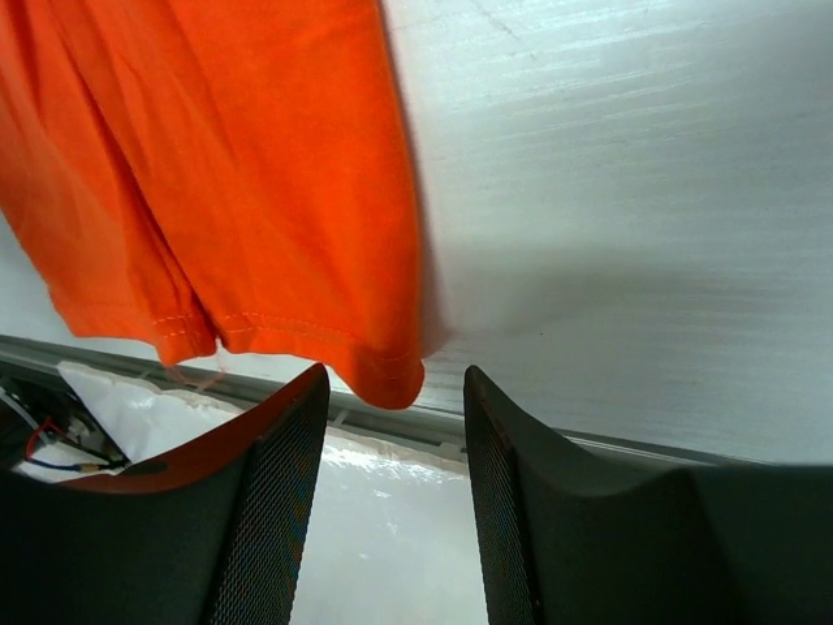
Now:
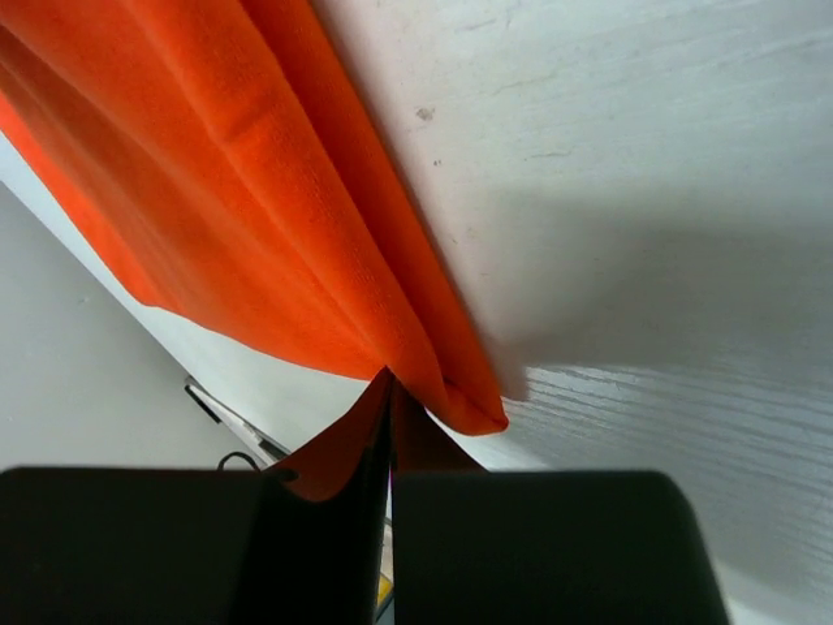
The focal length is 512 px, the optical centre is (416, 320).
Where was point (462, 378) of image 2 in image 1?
moved
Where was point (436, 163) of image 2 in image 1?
moved
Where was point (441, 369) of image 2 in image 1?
moved
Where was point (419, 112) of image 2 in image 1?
moved
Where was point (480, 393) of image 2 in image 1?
moved
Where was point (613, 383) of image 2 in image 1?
moved
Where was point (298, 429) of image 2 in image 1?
out of view
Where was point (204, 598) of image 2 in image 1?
on the gripper
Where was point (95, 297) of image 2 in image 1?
out of view
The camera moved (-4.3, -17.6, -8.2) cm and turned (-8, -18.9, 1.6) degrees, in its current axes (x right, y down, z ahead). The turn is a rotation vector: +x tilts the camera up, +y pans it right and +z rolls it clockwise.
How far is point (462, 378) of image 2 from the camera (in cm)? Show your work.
Match in image 1: it moved, so can't triangulate
Estimated depth ≈ 11.4 cm
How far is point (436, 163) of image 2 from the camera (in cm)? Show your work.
Match in image 1: it moved, so can't triangulate
Estimated depth ≈ 7.8 cm
